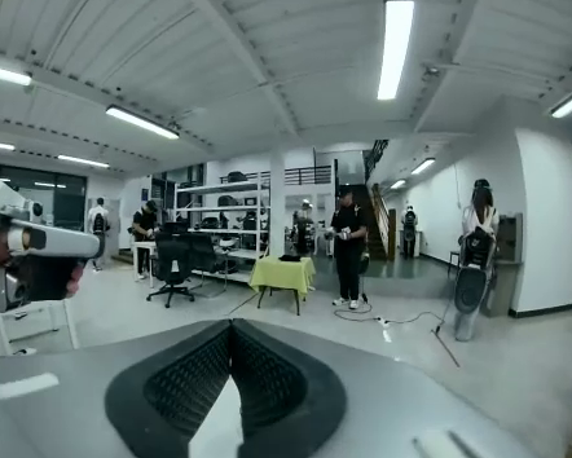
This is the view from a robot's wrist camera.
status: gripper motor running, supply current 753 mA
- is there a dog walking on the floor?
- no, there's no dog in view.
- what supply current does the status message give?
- the supply current is 753 mA.
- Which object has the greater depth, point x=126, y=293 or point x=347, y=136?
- Point x=347, y=136 is further.
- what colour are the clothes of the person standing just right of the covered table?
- mostly black
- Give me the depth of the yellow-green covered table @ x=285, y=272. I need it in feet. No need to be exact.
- The depth is 8 feet.
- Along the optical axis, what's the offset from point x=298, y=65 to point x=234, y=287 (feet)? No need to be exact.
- Point x=234, y=287 sits 4 feet further back.
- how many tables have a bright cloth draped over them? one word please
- one
